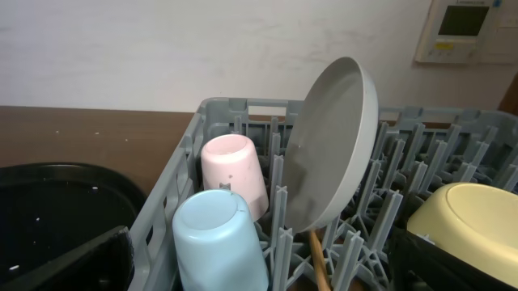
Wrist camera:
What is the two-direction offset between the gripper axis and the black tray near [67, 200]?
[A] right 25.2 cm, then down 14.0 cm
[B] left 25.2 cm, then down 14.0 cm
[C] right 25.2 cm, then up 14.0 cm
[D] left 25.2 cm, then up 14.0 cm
B
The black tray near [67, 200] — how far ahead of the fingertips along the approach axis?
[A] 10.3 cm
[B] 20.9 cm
B
